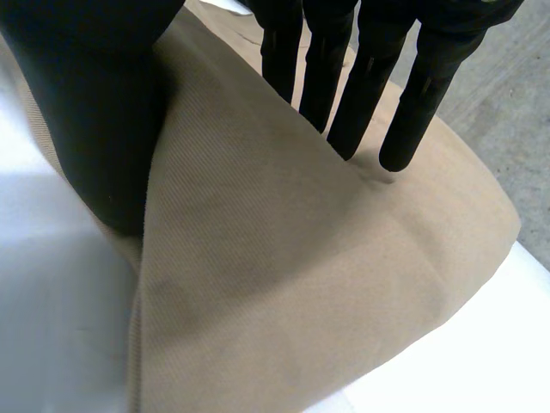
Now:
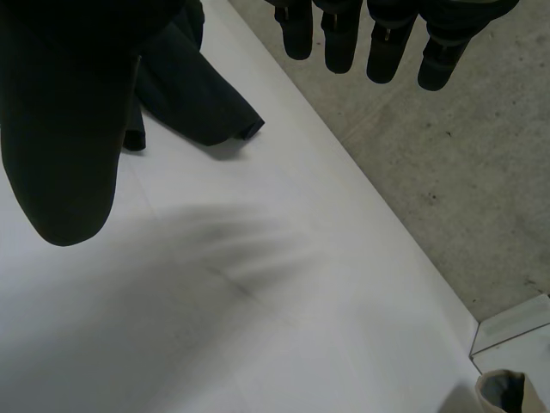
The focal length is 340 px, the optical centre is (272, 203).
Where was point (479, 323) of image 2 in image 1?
out of view
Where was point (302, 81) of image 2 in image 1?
hidden
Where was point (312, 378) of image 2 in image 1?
out of view
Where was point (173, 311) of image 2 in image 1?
out of view
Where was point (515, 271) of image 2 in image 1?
out of view
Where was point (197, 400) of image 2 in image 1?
out of view
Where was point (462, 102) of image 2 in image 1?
out of view
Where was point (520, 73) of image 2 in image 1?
out of view
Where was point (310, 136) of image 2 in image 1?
hidden
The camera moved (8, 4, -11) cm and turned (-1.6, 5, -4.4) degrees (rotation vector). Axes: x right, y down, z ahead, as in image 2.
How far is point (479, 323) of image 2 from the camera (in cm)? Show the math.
Match in image 1: out of view, so can't triangulate
Depth ≈ 58.4 cm
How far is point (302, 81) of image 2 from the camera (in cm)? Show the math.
Match in image 1: hidden, so can't triangulate
Depth ≈ 78.8 cm
